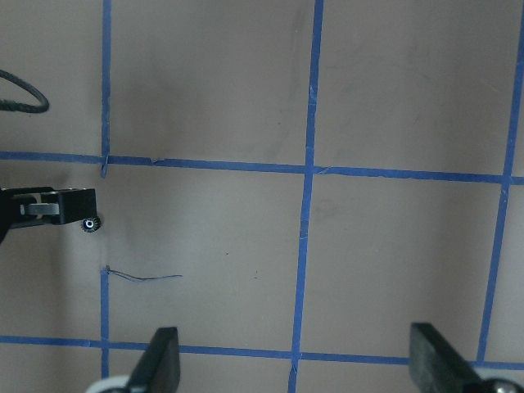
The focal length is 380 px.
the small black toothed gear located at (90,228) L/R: Left
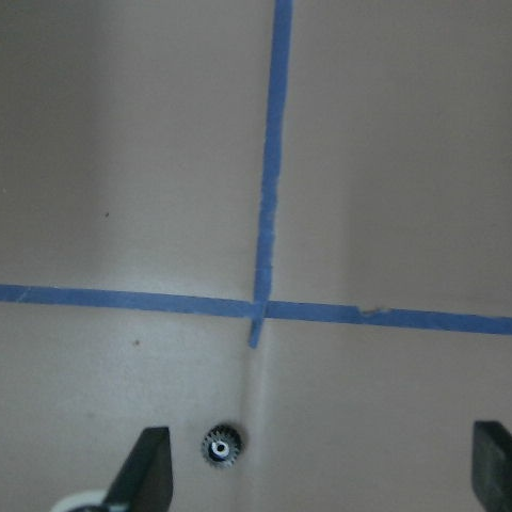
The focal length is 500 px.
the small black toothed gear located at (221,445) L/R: Left
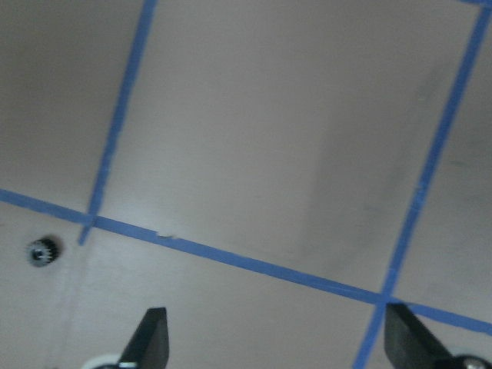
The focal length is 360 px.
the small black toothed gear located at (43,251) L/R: Left
